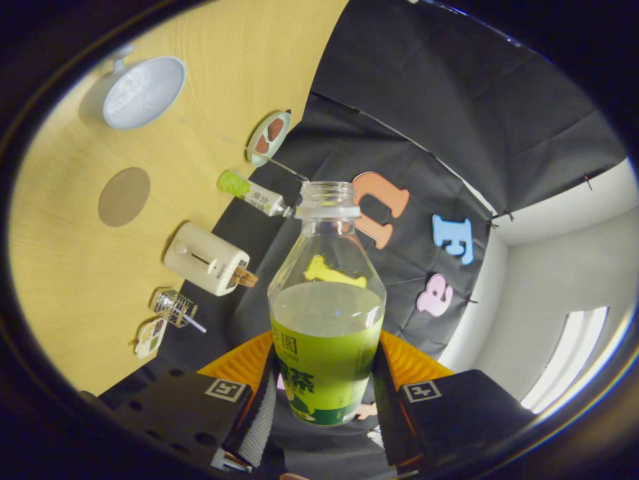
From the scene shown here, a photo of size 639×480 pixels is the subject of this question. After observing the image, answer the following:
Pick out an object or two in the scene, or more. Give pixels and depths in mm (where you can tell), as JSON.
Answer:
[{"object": "coaster", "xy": [124, 197]}, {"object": "wooden table", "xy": [70, 267]}, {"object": "bottle", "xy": [325, 299], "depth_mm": 94}, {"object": "cup", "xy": [140, 91]}, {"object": "small green tube", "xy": [249, 195], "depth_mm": 519}, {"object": "cream toaster", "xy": [206, 258], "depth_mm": 442}]

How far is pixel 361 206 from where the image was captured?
2.861 feet

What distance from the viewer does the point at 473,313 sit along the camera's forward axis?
111.8 centimetres

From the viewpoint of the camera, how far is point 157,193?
0.34 m

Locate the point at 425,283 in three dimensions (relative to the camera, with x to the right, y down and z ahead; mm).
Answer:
(525, 243, 952)

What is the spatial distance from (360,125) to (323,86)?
0.31 m

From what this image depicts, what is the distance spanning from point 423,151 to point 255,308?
116.9 centimetres

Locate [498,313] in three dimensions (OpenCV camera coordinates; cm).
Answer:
(155.8, 72.7, 126.5)

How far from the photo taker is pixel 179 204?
1.514 ft

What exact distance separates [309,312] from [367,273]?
36 mm

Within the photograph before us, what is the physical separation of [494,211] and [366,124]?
3.561 feet

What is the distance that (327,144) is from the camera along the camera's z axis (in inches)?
32.67

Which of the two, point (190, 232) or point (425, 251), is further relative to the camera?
point (425, 251)

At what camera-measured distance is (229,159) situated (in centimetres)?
57.5

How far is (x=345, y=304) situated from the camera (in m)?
0.09

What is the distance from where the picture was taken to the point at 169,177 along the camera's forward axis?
35.7cm

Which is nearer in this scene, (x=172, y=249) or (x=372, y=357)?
(x=372, y=357)

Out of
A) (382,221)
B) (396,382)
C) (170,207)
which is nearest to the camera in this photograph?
(396,382)
